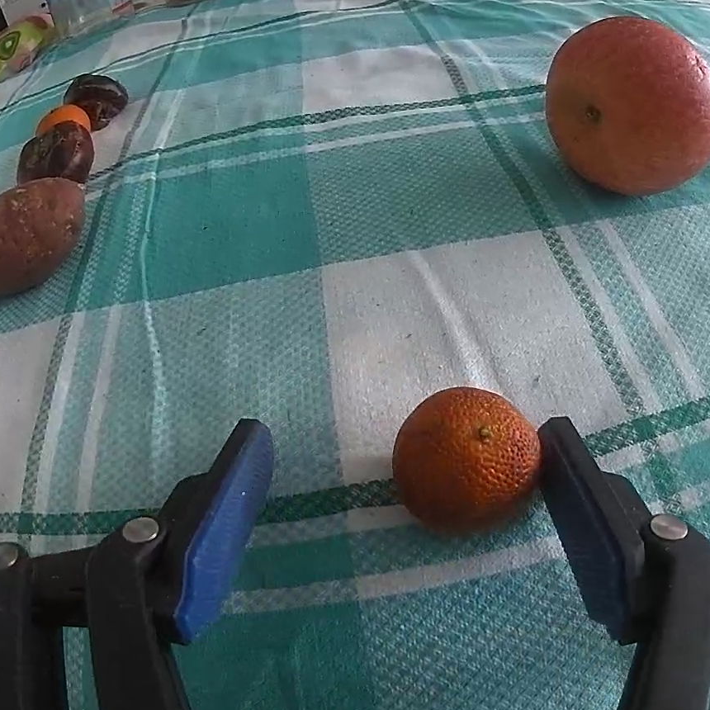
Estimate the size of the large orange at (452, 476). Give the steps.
True size ≈ 3.1 cm
Endpoints: (418, 519), (511, 404)
Apparent size = √((511 − 418)² + (519 − 404)²) = 148 px
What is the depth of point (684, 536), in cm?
6.7
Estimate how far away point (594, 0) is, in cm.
34.5
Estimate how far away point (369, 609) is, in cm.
9.7
